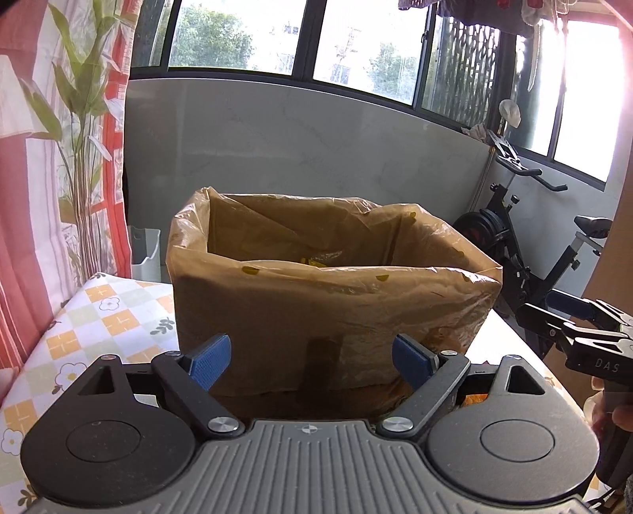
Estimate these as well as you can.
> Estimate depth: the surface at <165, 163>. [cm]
125.2 cm
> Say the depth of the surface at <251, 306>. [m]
0.193 m
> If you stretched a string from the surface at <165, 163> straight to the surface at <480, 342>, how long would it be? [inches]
56.7 in
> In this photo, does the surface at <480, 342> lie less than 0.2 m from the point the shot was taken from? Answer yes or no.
no
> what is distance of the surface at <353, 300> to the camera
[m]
0.203 m
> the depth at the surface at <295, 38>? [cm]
121.5 cm
